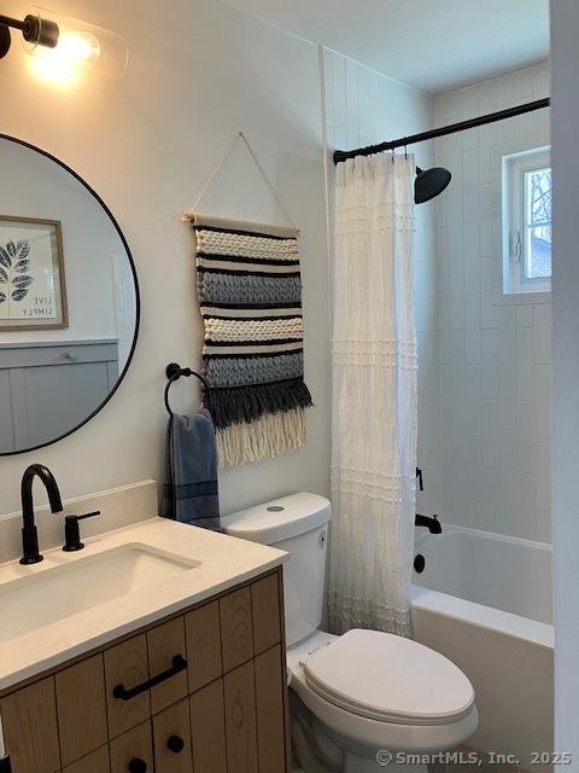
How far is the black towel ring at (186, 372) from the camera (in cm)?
187.0
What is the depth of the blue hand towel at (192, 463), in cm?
183.0
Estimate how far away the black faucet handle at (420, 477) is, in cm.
283.8
